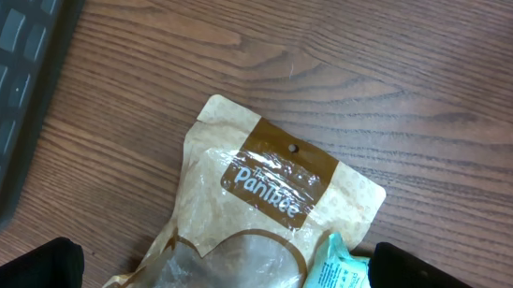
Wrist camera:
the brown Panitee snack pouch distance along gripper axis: 115mm.
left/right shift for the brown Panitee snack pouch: 35mm to the right.
